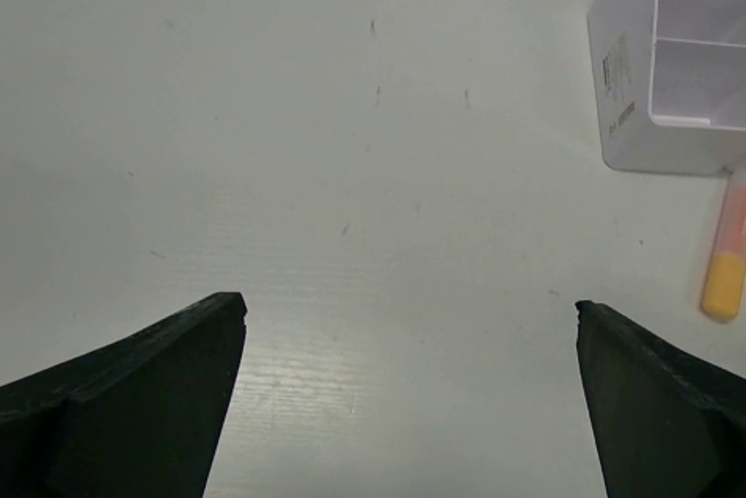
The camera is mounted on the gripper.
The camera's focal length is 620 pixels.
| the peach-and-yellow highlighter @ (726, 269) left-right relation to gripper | Right |
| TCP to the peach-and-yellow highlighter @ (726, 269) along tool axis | 17.1 cm |
